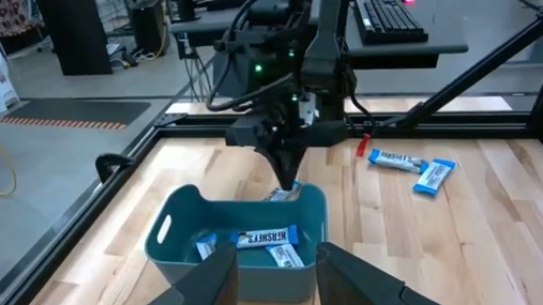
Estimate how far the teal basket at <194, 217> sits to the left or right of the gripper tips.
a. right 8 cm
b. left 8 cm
b.
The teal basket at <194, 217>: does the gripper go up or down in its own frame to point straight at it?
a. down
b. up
a.
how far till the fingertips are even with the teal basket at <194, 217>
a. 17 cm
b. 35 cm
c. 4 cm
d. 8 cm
b.
